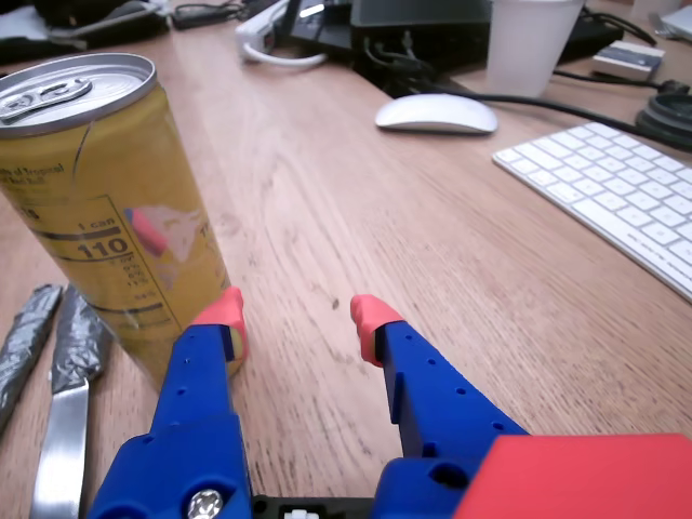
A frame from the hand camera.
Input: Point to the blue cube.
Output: No blue cube in view, so I can't say.
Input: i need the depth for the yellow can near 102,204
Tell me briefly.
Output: About 125mm.
